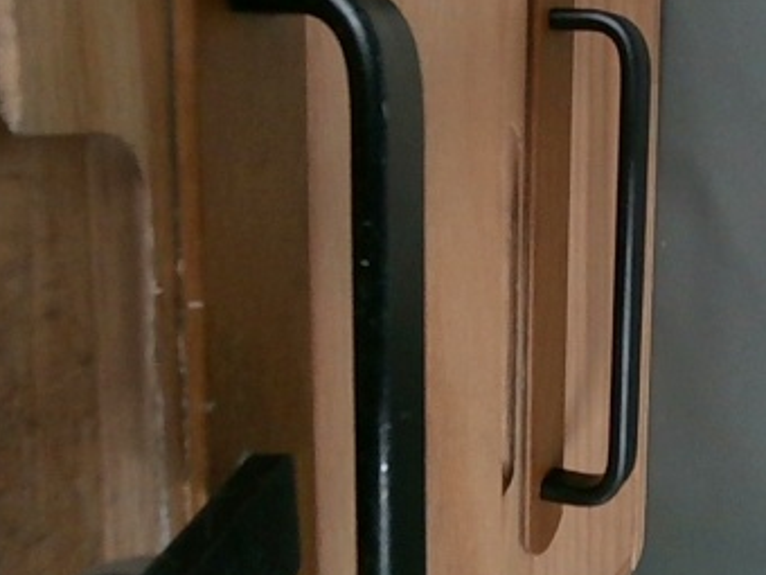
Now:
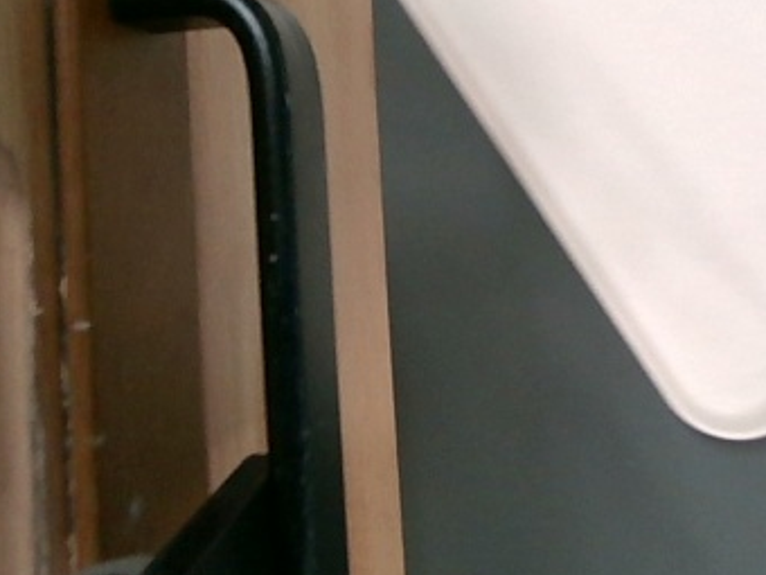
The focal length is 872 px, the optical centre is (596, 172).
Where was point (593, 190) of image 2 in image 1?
out of view
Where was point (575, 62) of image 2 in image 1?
out of view
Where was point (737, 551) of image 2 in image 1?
out of view
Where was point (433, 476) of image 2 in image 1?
out of view
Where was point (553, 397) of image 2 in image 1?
out of view
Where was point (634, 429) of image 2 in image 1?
out of view
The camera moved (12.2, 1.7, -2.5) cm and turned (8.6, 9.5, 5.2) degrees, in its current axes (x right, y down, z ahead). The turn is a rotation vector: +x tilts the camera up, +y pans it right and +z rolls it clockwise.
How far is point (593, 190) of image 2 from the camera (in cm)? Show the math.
Same point in image 1: out of view, so can't triangulate
Depth by eye ≈ 40.1 cm
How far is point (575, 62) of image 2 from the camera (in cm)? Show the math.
Same point in image 1: out of view, so can't triangulate
Depth by eye ≈ 40.3 cm
